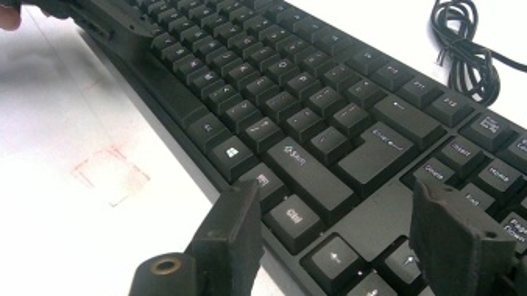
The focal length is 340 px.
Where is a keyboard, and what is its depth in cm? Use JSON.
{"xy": [293, 111], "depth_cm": 17.7}
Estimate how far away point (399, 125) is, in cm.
16.2
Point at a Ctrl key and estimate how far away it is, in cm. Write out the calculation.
Pixel: (292, 220)
Edge pixels: (279, 205), (310, 241)
Span in pixels = sqrt((310 - 279)^2 + (241 - 205)^2) = 48 px
True span: about 2.0 cm
Depth = focal length * true span / span in pixels = 340 * 2.0 / 48 = 14.2 cm
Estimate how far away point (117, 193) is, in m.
0.18
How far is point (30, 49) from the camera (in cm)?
27.1
